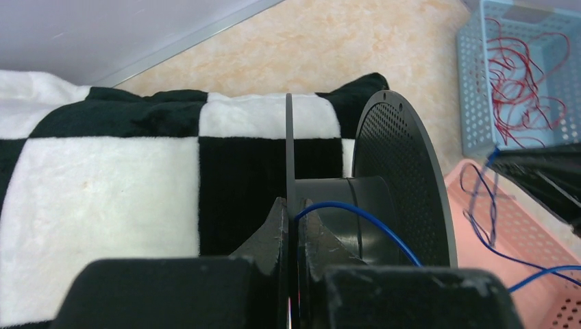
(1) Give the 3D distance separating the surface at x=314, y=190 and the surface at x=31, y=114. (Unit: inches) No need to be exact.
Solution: Best guess: 12 inches.
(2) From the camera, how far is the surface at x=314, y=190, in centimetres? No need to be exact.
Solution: Roughly 19 centimetres from the viewpoint.
